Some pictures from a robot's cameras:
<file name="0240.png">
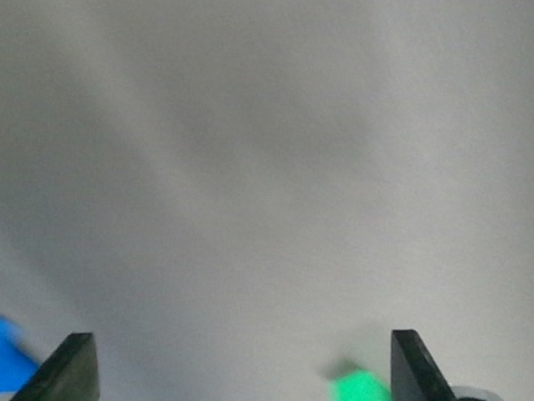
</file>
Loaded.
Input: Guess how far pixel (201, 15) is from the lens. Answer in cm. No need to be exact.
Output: roughly 24 cm
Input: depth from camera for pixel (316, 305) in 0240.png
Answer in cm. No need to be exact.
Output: roughly 37 cm
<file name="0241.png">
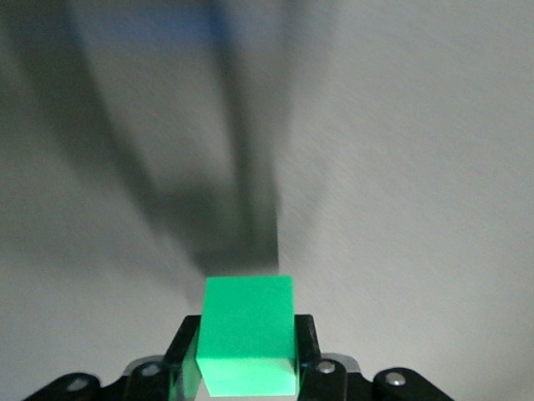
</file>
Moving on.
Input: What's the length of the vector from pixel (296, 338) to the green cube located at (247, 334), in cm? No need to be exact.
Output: roughly 2 cm
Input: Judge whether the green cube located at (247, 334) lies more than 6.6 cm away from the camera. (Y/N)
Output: Y
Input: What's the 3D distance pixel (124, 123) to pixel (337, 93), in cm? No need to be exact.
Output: roughly 7 cm
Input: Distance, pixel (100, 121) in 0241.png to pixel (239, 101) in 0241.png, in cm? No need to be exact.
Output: roughly 4 cm
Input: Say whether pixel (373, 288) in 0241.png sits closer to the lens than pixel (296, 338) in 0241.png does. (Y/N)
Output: N
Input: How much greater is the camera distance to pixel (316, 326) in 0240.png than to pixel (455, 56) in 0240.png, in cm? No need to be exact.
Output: roughly 14 cm
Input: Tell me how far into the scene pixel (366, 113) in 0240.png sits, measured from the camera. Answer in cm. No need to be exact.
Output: roughly 27 cm
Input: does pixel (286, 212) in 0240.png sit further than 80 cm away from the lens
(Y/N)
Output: N
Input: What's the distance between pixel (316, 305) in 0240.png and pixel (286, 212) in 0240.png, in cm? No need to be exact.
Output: roughly 9 cm
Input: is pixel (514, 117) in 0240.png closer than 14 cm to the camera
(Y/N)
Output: N
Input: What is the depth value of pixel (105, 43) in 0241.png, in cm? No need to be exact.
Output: roughly 11 cm
